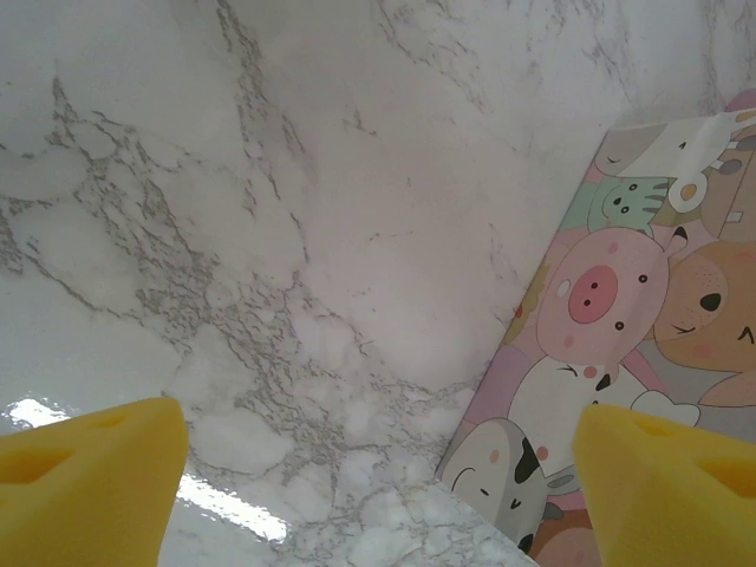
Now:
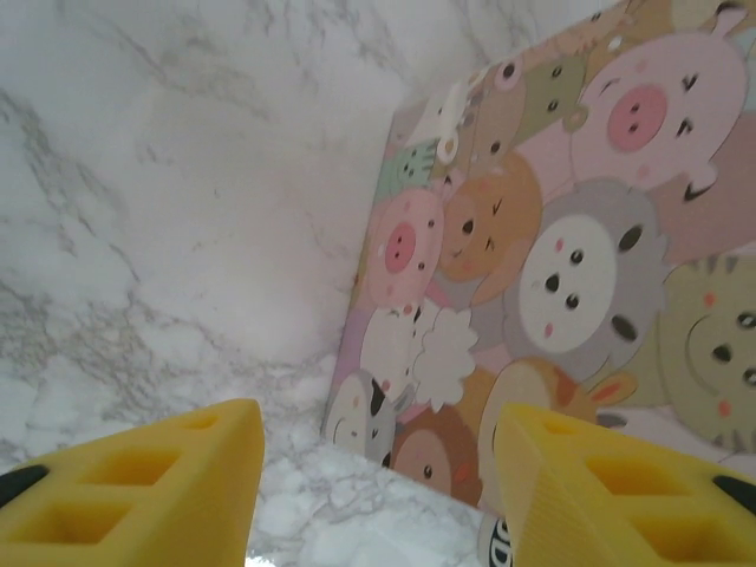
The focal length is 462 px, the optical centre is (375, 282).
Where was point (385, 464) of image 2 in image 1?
[523, 548]
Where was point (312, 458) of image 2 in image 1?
[419, 496]
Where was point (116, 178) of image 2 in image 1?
[316, 140]
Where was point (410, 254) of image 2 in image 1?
[607, 307]
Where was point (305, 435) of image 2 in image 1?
[420, 469]
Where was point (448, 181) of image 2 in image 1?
[680, 234]
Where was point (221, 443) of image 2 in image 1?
on the gripper
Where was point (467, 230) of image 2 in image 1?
[708, 306]
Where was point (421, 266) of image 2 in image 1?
[619, 326]
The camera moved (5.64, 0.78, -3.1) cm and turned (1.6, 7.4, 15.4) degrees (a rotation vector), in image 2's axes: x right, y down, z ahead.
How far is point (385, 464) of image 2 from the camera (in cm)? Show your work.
In image 1: (523, 548)
Lens distortion: small
Corrected for the turn = (523, 548) rotated by (-1.6, -7.4, -15.4) degrees = (526, 514)
Disparity in x = 526 − 385 = 141 px
Pixels from centre = 526 − 375 = 151 px
Depth = (focal length × move right − pixels from centre × move ahead) / disparity = (462 × 5.64 − 151 × (-3.1)) / 141 = (2605.68 − (-468.1)) / 141 = 3073.78 / 141 = 21.8 cm
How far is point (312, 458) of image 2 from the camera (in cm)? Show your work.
In image 1: (419, 496)
Lens distortion: small
Corrected for the turn = (419, 496) rotated by (-1.6, -7.4, -15.4) degrees = (417, 498)
Disparity in x = 417 − 312 = 105 px
Pixels from centre = 417 − 375 = 42 px
Depth = (focal length × move right − pixels from centre × move ahead) / disparity = (462 × 5.64 − 42 × (-3.1)) / 105 = (2605.68 − (-130.2)) / 105 = 2735.88 / 105 = 26.1 cm
